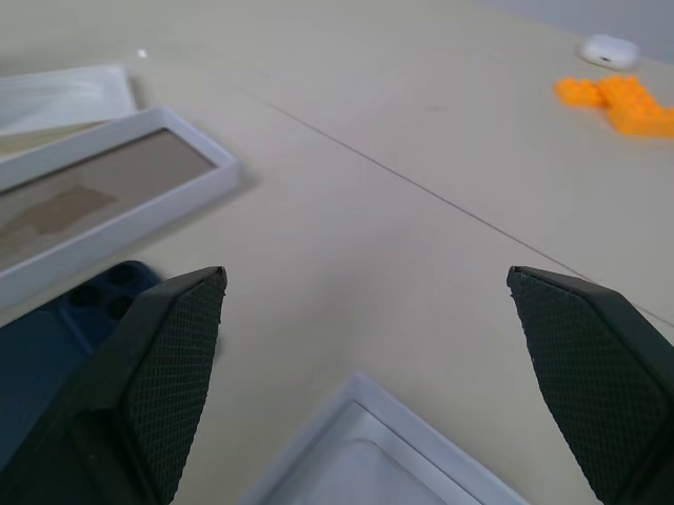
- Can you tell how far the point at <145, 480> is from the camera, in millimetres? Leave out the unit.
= 61
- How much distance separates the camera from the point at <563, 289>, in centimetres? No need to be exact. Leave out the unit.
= 8
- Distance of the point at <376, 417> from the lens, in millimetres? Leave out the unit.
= 169
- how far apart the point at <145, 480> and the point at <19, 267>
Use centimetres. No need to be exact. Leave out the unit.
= 20
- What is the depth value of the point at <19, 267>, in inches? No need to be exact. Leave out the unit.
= 8
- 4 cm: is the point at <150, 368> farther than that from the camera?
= Yes.
